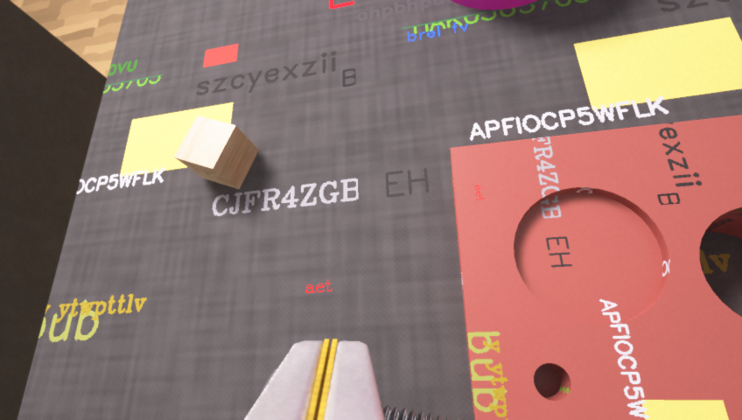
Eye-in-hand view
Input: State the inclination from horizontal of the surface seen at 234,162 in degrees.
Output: about 90°
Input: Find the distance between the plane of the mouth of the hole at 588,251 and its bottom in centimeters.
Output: about 0.5 cm
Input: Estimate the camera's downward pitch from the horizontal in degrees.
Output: about 66°
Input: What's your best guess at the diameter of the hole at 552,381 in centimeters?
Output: about 1.2 cm
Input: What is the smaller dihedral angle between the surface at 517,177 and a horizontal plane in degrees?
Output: about 0°
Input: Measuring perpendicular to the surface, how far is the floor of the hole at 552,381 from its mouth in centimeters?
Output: about 1.5 cm
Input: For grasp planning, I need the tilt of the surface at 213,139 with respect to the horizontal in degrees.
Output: about 0°
